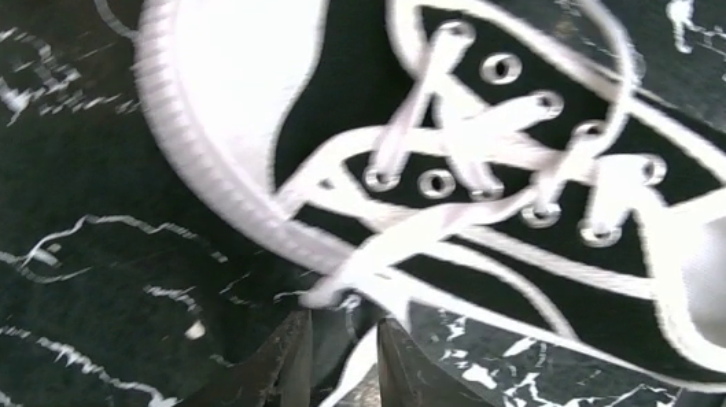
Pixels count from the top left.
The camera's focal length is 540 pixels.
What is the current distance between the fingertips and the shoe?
2.2 inches
